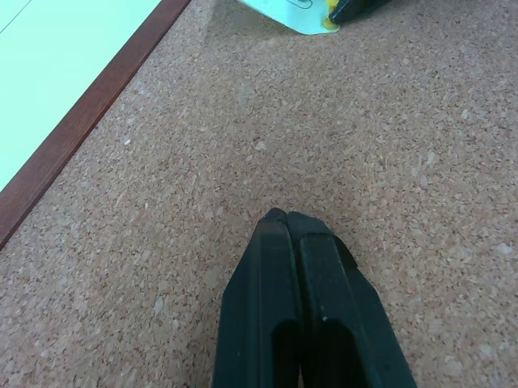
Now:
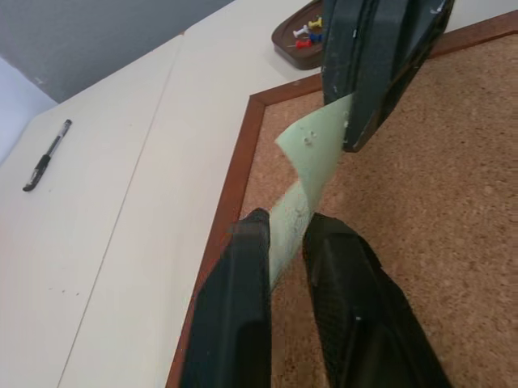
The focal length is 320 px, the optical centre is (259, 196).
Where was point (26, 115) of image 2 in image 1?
out of view
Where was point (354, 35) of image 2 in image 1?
moved
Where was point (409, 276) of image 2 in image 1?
[308, 112]
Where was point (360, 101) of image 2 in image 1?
moved
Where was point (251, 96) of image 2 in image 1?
out of view
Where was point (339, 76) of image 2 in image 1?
moved
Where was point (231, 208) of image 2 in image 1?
[155, 29]
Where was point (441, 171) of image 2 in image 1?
[372, 40]
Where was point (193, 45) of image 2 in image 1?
out of view
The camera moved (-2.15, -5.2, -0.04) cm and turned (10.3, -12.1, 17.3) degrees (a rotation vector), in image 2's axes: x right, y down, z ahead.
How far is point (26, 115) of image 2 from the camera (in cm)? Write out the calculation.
In image 1: out of view, so can't triangulate
Estimated depth ~ 65.0 cm
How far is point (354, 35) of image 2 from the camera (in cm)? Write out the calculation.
In image 1: it moved, so can't triangulate
Estimated depth ~ 8.2 cm
